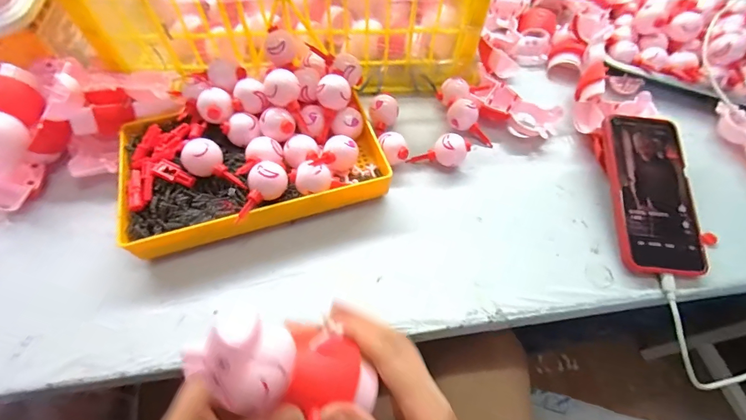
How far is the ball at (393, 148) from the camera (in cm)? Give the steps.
Edges: (387, 131), (402, 162)
True size parallel to the image plane ~ 3.7 cm
Apparent size = sqrt((402 - 387)**2 + (162 - 131)**2) = 34 px
Focal length ~ 360 px
Distance = focal length * true size / apparent size = 360 * 3.7 / 34 = 39.2 cm
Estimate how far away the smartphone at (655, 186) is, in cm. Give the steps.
Edges: (636, 116), (667, 274)
True size parallel to the image plane ~ 15.8 cm
Apparent size = sqrt((667 - 636)**2 + (274 - 116)**2) = 161 px
Distance = focal length * true size / apparent size = 360 * 15.8 / 161 = 35.3 cm
